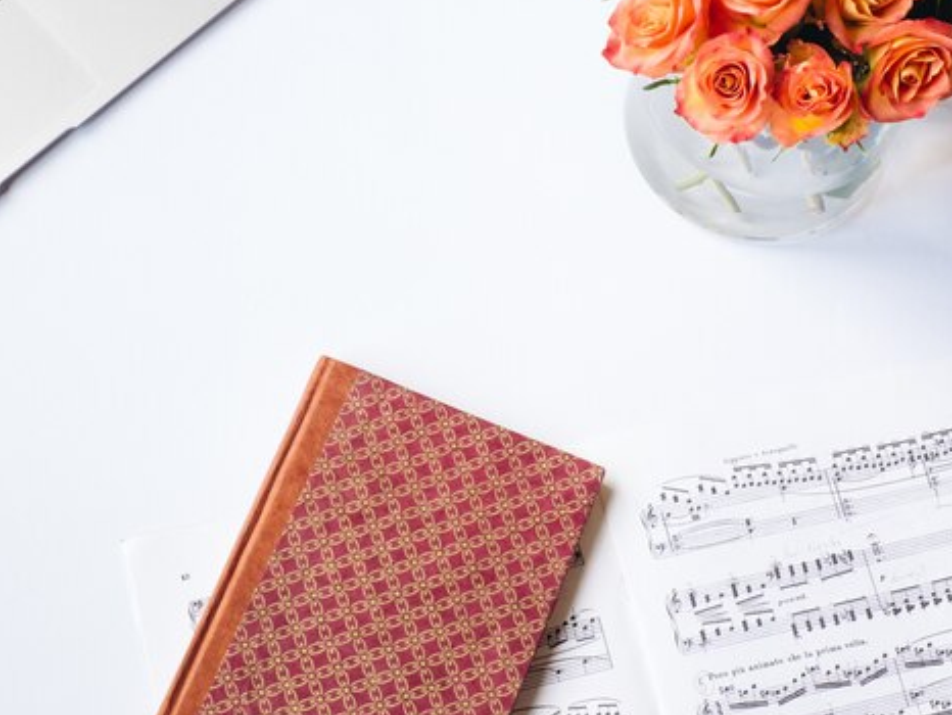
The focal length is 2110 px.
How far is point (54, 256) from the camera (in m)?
1.190
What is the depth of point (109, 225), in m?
1.194
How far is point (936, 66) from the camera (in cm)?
95.1
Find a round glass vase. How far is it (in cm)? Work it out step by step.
Pixel: (748, 172)
Opposite edges: (630, 146), (867, 201)
Size in the image = sqrt((867 - 630)^2 + (201 - 146)^2) = 243 px
Physical size ≈ 13.2 cm
Depth = focal length * physical size / size in the image = 2110 * 13.2 / 243 = 114.6 cm
